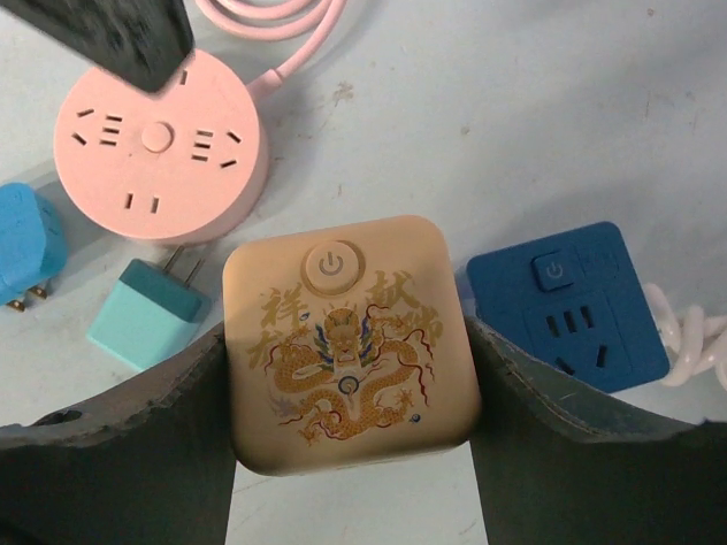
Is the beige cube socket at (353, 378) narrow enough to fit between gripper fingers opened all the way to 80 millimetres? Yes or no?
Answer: Yes.
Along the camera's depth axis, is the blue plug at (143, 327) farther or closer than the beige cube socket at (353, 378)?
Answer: farther
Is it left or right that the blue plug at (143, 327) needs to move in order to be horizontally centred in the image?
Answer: right
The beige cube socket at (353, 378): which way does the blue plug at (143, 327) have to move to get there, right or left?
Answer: right
